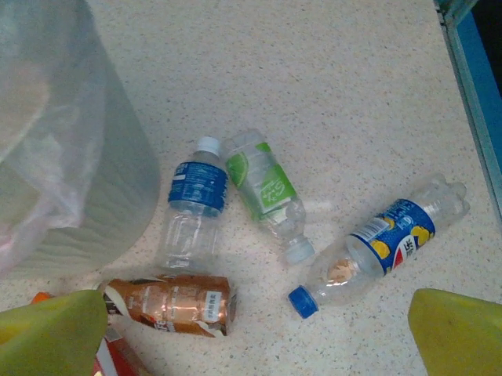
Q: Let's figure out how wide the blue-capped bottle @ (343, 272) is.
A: roughly 5.3 cm
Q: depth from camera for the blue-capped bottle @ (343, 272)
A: roughly 31.1 cm
